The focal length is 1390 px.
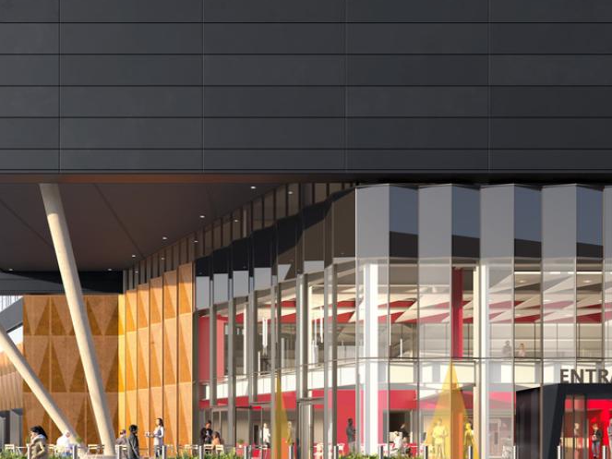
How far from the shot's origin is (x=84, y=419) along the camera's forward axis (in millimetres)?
73243

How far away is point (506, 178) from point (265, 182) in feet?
24.4

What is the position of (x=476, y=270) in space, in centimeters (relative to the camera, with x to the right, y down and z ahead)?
(504, 120, 4117)

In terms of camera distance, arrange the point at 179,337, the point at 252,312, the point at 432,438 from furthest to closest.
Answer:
1. the point at 179,337
2. the point at 252,312
3. the point at 432,438

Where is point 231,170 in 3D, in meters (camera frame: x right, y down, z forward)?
(-2.22, -1.75, 41.08)

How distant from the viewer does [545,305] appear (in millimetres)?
41101

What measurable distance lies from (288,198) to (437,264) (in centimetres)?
669

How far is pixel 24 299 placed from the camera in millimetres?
74063

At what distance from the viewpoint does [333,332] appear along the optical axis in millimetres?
42344

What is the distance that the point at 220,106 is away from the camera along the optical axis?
4106cm

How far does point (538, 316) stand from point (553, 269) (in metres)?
1.45

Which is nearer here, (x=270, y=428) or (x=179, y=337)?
(x=270, y=428)

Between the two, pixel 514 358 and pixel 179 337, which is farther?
pixel 179 337

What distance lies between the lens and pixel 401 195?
41496 millimetres

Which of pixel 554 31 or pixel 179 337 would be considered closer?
pixel 554 31

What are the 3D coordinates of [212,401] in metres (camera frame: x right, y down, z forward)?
(-3.67, 6.74, 54.52)

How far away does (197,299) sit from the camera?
56.9 metres

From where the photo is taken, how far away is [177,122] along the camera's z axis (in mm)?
40968

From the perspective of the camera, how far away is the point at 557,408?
130 ft

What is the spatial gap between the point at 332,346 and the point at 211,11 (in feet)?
35.4

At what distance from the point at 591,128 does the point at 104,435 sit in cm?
1839

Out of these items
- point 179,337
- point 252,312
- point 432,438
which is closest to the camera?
point 432,438

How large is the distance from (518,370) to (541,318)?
1.69 m
